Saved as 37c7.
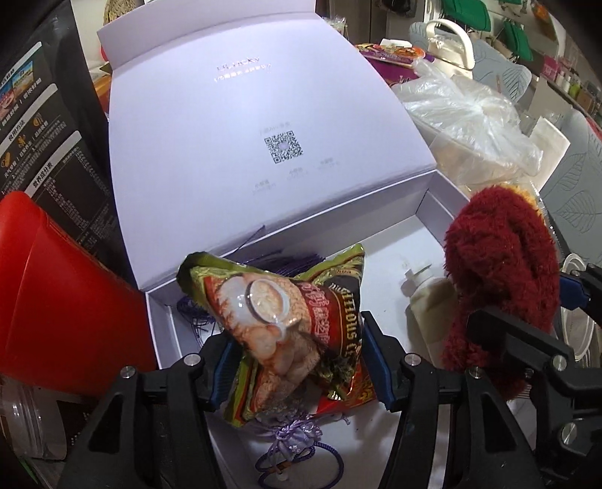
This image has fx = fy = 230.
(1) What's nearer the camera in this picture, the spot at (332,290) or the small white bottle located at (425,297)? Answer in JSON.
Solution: {"value": "spot at (332,290)"}
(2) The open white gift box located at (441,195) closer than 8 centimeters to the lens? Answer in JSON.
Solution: {"value": false}
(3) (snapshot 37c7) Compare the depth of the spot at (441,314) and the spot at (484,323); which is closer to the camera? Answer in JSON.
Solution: {"value": "spot at (484,323)"}
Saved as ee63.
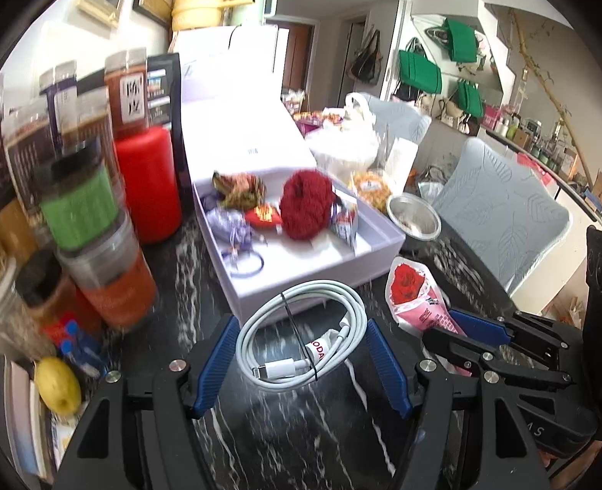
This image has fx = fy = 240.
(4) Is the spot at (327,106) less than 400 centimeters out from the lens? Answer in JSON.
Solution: {"value": true}
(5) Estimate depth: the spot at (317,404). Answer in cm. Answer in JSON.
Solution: {"value_cm": 17.4}
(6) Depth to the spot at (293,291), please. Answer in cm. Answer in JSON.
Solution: {"value_cm": 13.0}
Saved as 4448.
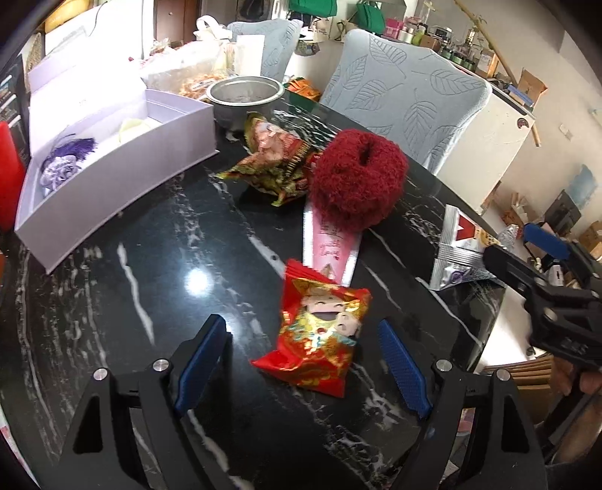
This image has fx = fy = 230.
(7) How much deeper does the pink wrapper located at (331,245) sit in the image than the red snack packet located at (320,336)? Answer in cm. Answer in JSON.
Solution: {"value_cm": 6.2}
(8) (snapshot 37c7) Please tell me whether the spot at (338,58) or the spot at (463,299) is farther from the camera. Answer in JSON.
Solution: {"value": "spot at (338,58)"}
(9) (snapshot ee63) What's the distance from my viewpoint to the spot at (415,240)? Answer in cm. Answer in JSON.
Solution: {"value_cm": 32.2}
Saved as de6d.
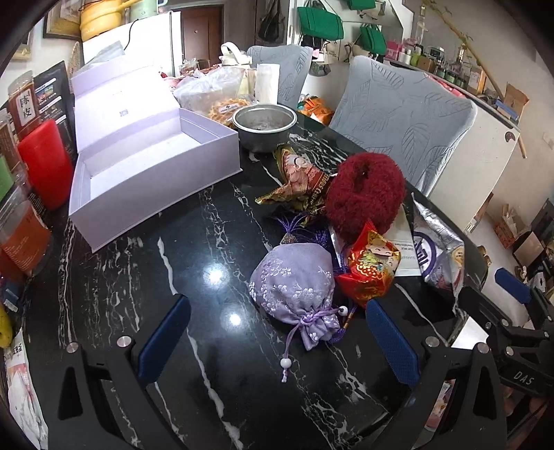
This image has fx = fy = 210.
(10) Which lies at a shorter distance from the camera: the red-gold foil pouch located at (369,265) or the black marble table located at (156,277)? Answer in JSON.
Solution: {"value": "red-gold foil pouch"}
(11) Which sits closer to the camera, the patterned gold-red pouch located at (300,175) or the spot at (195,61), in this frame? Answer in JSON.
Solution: {"value": "patterned gold-red pouch located at (300,175)"}
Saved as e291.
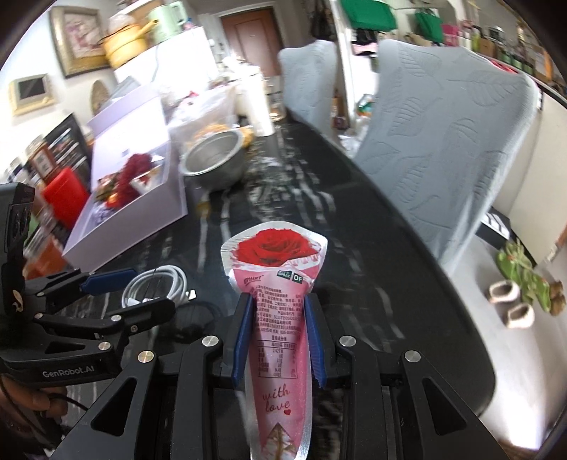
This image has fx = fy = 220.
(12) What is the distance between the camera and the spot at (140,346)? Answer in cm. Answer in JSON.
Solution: {"value_cm": 16.3}
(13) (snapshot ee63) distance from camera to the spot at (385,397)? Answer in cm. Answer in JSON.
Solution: {"value_cm": 18.2}
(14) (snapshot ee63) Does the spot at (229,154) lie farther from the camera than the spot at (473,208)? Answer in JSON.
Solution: {"value": false}
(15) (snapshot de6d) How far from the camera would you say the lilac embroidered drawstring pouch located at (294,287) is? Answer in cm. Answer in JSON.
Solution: {"value_cm": 13.4}
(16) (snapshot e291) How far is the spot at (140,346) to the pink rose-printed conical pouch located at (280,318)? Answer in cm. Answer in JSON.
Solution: {"value_cm": 15.6}
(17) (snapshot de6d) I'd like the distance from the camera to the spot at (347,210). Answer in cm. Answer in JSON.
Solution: {"value_cm": 16.3}
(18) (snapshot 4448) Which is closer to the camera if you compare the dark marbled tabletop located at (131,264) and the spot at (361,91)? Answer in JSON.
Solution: {"value": "dark marbled tabletop located at (131,264)"}
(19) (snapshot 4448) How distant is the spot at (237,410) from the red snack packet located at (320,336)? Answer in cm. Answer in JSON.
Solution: {"value_cm": 6.3}
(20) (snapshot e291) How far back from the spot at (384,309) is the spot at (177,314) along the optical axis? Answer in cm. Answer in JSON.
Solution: {"value_cm": 3.5}
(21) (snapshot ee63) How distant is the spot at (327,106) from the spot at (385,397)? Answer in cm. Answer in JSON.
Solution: {"value_cm": 350.4}
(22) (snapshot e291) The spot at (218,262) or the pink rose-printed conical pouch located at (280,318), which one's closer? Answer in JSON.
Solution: {"value": "pink rose-printed conical pouch located at (280,318)"}
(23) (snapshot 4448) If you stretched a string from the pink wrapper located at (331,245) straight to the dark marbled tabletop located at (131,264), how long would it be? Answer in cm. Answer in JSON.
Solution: {"value_cm": 14.8}
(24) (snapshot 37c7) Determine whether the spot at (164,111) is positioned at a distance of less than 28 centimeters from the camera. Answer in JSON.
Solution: {"value": true}
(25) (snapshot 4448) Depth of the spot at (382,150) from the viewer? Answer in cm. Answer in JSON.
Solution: {"value_cm": 15.8}
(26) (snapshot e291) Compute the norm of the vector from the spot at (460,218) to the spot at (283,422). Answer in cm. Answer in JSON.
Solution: {"value_cm": 40.5}
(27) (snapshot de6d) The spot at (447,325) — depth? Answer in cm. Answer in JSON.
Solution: {"value_cm": 14.3}
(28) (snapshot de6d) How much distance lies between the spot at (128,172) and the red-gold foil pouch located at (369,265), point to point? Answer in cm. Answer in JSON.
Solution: {"value_cm": 35.7}
